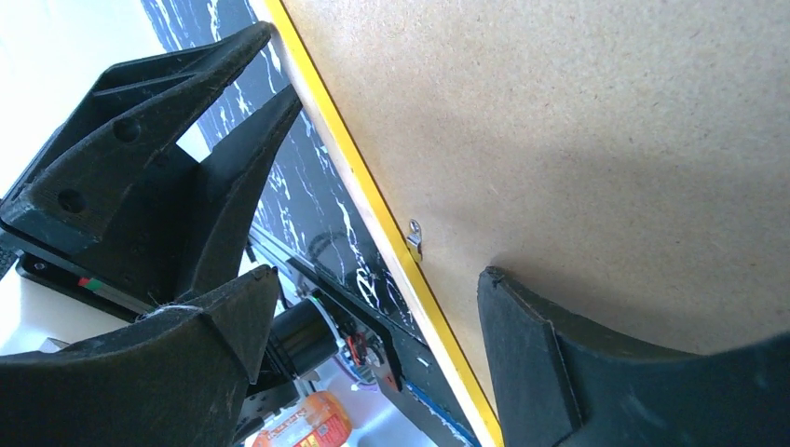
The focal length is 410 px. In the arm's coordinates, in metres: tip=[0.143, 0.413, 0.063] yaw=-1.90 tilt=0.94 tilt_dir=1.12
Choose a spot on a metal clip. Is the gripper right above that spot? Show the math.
Metal clip: at (415, 237)
Going straight down, the gripper lands at: (445, 234)
Offset right in the image ≈ -0.017 m
Offset up in the image ≈ -0.015 m
Image right, in the arm's axes = (cos(yaw), sin(yaw)) = (cos(-1.90), sin(-1.90)) = (-0.323, -0.946)
Image up, in the arm's axes = (-sin(yaw), cos(yaw)) = (0.946, -0.323)
Move = offset right × image right + offset up × image up = -0.017 × (-0.323, -0.946) + (-0.015) × (0.946, -0.323) = (-0.009, 0.021) m
New position = tip + move = (0.143, 0.413) + (-0.009, 0.021) = (0.134, 0.434) m
Length of the move = √((-0.009)² + 0.021²) = 0.023 m
Lined up (within 0.02 m)? 0.023 ≥ 0.02, so no
